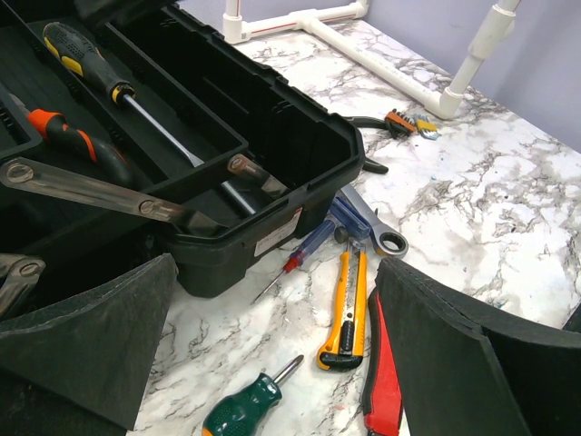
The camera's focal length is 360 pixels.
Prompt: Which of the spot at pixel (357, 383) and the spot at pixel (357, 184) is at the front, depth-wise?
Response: The spot at pixel (357, 383).

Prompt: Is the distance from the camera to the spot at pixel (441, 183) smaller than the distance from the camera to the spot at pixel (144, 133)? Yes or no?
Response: No.

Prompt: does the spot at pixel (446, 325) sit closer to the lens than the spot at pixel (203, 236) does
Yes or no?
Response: Yes.

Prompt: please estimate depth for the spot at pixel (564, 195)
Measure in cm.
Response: 52.8 cm.

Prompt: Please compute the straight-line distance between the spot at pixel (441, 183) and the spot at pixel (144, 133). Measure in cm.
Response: 39.7 cm.

